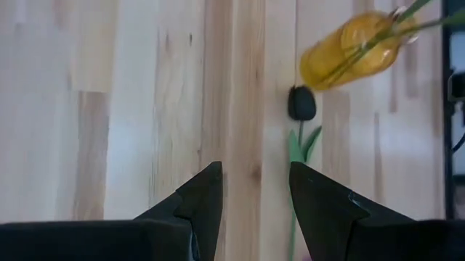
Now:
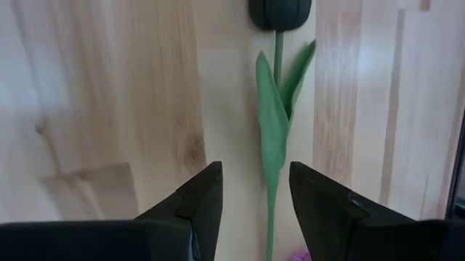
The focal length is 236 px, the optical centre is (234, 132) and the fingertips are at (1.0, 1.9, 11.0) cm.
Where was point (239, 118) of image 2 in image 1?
[281, 161]
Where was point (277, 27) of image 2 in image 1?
[301, 119]
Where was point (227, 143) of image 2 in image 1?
[272, 173]
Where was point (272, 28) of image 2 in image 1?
[298, 119]
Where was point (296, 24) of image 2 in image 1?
[310, 117]
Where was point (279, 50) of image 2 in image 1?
[301, 129]
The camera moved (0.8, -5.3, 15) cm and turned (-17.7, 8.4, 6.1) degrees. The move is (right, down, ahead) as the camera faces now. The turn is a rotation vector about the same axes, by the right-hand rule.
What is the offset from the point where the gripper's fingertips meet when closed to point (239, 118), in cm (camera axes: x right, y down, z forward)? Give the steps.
Same point in image 1: (281, 161)
Lens distortion: small
Corrected for the turn = (281, 161) rotated by (17.7, -8.4, -6.1) degrees = (245, 84)
Parallax in y = 84 - 118 = -34 px
Pixels from centre = 84 - 132 = -48 px
Depth = (focal length × move down - pixels from centre × move ahead) / parallax = (236 × (-5.3) - (-48) × 15) / (-34) = (-1250.8 - (-720)) / (-34) = -530.8 / (-34) = 15.6 cm
Right of the camera = (x - centre x) × depth / focal length = (239 - 234) × 15.6 / 236 = 0.3 cm
Down from the camera = (y - centre y) × depth / focal length = (118 - 132) × 15.6 / 236 = -0.9 cm
From the fingertips = (right, down, depth) - fingertips = (0.3, -0.9, 15.6) - (1.0, 1.9, 11.0) = (-0.7, -2.8, 4.6) cm
Would the fingertips close on that exact spot? no
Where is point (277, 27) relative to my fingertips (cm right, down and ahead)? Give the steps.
Same point in image 1: (301, 119)
Lens distortion: small, but the parallax is too slight for a reliable depth
Depth ≈ 12.5 cm
Right of the camera = (x - centre x) × depth / focal length = (277 - 234) × 12.5 / 236 = 2.3 cm
Down from the camera = (y - centre y) × depth / focal length = (27 - 132) × 12.5 / 236 = -5.6 cm
From the fingertips = (right, down, depth) - fingertips = (2.3, -5.6, 12.5) - (1.0, 1.9, 11.0) = (1.3, -7.5, 1.5) cm
Would the fingertips close on that exact spot? no
